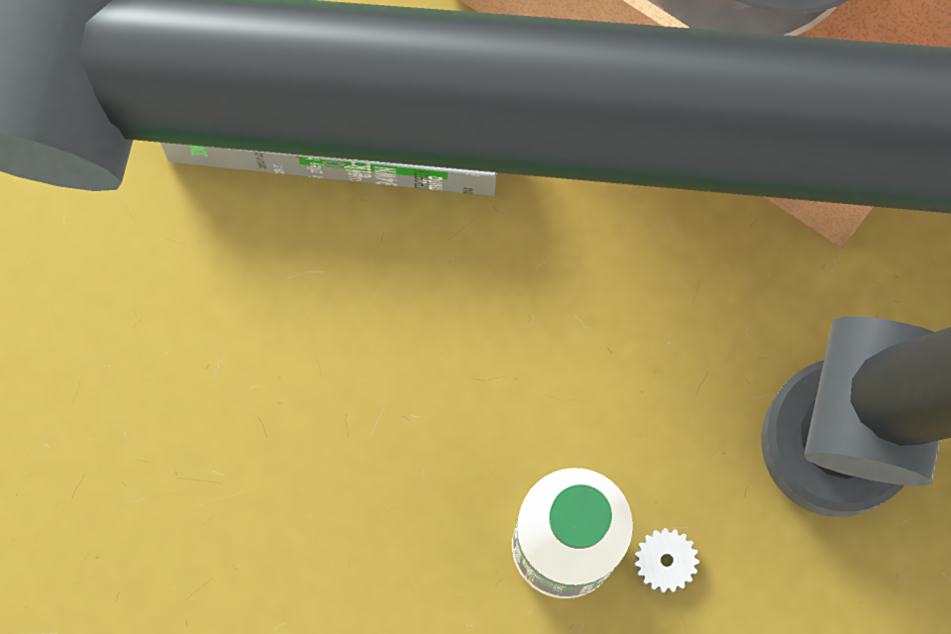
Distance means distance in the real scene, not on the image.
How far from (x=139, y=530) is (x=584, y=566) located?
263 mm

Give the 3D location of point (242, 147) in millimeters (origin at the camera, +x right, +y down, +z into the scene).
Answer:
(-71, -52, 801)

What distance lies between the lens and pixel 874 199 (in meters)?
0.751

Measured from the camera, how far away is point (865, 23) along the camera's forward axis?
145.5 cm

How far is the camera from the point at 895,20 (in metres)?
1.456

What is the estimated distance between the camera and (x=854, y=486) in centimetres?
137.6

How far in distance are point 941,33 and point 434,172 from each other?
298 mm

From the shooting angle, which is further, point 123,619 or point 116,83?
point 123,619

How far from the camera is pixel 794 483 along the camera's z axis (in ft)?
4.519

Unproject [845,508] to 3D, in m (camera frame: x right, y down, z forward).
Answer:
(0.195, 0.101, 1.377)

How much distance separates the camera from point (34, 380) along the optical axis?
141.5cm

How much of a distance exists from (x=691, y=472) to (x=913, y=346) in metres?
0.250

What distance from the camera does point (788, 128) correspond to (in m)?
0.743

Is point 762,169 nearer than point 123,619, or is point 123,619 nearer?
point 762,169

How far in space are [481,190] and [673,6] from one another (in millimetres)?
146

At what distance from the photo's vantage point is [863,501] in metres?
1.375

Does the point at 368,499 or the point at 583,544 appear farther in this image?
the point at 368,499
